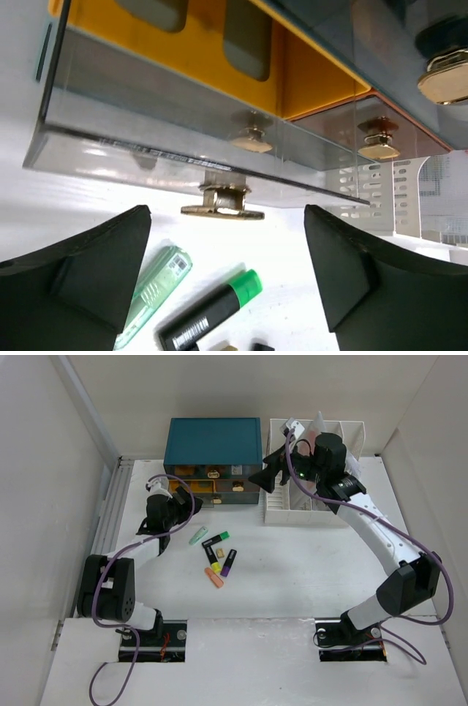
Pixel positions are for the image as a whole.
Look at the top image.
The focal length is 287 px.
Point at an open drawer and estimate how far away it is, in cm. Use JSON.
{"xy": [168, 102], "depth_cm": 21.0}
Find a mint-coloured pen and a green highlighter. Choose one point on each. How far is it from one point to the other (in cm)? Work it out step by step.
Mint-coloured pen: at (152, 296), depth ≈ 21.7 cm
Green highlighter: at (213, 313), depth ≈ 24.6 cm
Offset in the image plane ≈ 5.2 cm
Depth offset = 24.6 - 21.7 = 2.9 cm
Distance = √(offset in the image plane² + depth offset²) = √(5.2² + 2.9²) = 6.0 cm
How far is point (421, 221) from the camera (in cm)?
40.0
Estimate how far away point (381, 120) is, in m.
0.216
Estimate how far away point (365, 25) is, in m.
0.124
